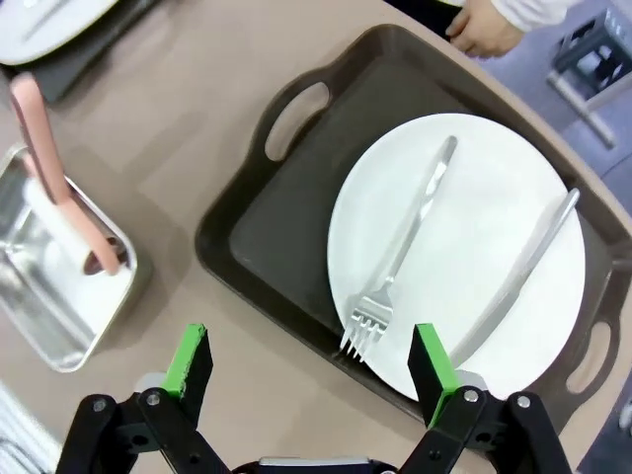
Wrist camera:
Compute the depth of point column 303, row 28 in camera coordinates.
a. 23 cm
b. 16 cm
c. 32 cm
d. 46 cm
c
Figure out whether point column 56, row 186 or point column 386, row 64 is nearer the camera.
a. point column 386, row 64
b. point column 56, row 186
b
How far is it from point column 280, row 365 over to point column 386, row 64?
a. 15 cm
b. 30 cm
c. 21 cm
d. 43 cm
b
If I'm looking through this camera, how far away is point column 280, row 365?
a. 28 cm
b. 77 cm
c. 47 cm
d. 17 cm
a
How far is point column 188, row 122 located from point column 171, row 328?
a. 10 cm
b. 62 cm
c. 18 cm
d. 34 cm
c
